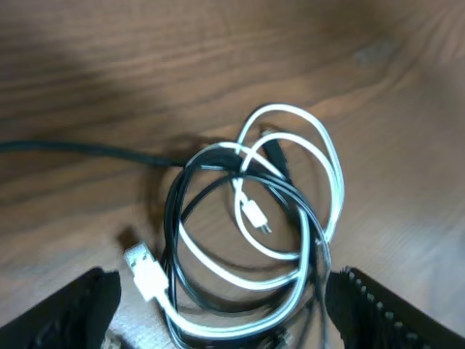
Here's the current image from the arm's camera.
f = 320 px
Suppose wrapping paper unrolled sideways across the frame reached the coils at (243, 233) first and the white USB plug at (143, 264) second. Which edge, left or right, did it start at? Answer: Right.
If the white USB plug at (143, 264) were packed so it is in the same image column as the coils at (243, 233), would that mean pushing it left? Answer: No.
